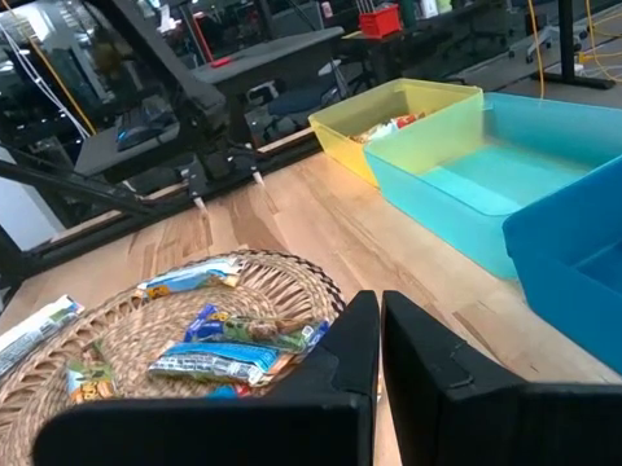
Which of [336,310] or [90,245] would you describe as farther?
[90,245]

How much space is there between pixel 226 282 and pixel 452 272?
238mm

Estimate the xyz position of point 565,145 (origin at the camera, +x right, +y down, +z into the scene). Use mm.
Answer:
(268, -92, 429)

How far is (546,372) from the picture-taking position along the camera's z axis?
252 mm

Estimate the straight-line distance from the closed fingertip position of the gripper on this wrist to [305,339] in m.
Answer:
0.251

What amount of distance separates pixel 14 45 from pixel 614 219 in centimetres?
333.3

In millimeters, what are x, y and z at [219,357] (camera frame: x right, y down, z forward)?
(-71, 99, 347)

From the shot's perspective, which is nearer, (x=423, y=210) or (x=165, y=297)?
(x=423, y=210)

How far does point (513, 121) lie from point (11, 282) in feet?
2.465

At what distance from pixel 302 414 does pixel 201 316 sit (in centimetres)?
40.9

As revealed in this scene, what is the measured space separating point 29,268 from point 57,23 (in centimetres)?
271.1

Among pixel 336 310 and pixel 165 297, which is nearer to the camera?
pixel 336 310

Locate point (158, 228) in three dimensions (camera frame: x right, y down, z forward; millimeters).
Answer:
(-245, -8, 721)

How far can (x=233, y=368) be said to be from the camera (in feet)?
1.093

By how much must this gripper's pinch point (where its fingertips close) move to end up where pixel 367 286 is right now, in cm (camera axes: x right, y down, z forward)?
(3.2, 3.1, 28.2)

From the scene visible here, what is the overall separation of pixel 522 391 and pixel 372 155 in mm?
466

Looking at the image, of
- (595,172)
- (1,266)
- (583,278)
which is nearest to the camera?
(583,278)

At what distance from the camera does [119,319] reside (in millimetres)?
491

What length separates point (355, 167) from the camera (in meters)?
0.607

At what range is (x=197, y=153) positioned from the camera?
0.719m

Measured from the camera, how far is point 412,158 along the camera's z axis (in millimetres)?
521

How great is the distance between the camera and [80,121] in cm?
294.7

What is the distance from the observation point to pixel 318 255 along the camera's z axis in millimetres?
466

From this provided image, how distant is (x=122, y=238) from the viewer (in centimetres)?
73.5

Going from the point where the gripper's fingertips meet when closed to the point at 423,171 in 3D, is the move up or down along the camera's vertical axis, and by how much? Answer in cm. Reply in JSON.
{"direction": "up", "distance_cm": 9.5}

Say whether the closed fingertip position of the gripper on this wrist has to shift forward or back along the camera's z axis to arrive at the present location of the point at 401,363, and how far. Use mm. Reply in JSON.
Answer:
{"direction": "back", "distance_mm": 28}

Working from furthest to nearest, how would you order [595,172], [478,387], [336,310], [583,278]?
[336,310]
[595,172]
[583,278]
[478,387]
